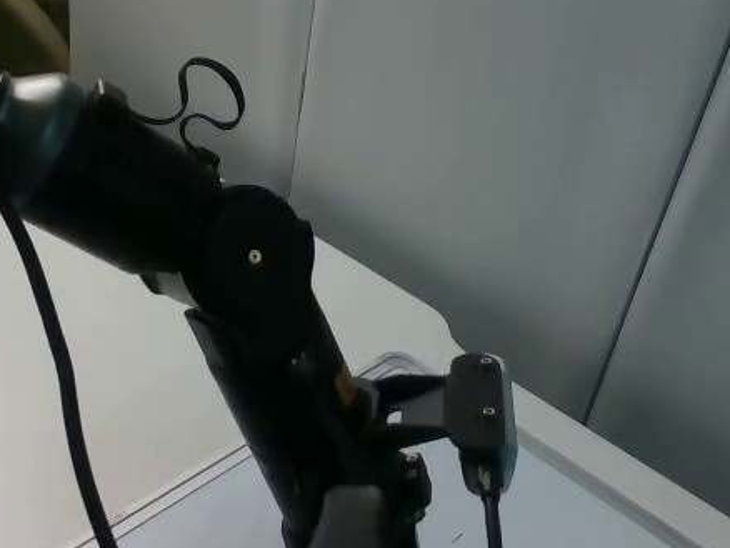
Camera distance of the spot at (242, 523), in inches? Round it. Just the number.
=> 26
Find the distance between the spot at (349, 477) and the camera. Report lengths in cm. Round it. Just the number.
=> 43
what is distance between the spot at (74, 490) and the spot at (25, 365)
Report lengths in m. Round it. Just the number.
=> 0.14
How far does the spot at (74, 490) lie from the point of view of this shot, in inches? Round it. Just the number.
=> 27
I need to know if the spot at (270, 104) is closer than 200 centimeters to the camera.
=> Yes
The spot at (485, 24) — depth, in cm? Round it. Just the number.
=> 84
